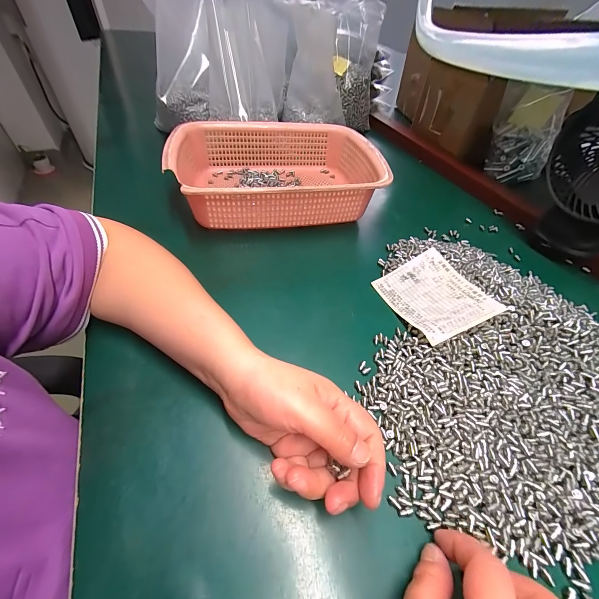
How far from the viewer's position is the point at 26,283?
210 mm

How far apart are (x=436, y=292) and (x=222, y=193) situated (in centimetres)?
27.2

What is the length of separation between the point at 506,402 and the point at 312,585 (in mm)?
209

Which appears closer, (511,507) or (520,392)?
(511,507)

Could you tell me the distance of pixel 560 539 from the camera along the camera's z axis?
198 millimetres

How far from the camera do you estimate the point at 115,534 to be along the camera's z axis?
0.613 ft

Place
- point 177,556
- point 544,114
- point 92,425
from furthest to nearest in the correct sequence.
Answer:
point 544,114 → point 92,425 → point 177,556

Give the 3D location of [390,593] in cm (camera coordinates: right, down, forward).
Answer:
(5.6, 18.1, 18.0)

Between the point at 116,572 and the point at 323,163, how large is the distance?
22.63 inches

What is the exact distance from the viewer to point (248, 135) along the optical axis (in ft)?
1.615

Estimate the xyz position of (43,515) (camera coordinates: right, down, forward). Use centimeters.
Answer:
(-16.5, 13.8, 18.7)

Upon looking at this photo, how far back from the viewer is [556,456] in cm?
22.8

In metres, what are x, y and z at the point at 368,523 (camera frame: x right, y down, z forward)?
(0.048, 0.156, 0.203)

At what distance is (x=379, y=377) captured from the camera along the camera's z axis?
0.271 meters

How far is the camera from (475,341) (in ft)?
0.969

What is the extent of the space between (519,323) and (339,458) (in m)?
0.248

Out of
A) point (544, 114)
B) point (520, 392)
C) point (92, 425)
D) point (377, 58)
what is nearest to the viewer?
point (92, 425)

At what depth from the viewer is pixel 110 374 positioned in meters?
0.260

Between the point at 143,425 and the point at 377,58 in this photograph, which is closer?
the point at 143,425

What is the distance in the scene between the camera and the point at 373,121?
0.719 meters

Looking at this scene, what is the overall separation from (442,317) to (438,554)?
0.637 feet

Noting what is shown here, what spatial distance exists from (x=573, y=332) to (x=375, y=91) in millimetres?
704
